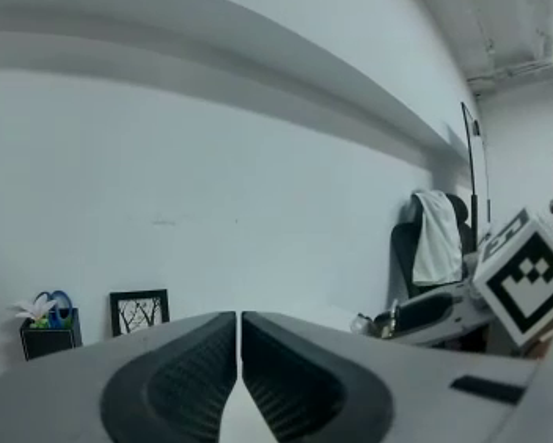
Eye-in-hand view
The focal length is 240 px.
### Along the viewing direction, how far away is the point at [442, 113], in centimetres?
129.0 cm.

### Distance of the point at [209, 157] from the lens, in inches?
19.9 in.

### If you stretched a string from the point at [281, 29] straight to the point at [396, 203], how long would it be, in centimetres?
96.7 cm.

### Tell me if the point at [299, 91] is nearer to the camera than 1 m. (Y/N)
Y.

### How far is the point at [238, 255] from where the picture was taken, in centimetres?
56.6 cm.

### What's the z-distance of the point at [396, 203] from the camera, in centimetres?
113.9 cm.

